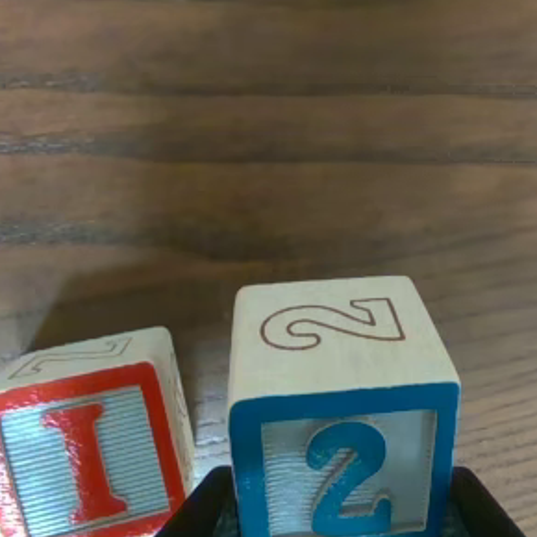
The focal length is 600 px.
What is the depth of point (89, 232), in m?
0.12
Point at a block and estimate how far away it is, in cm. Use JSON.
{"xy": [341, 371], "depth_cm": 7.8}
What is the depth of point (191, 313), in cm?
12.7
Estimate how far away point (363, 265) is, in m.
0.13
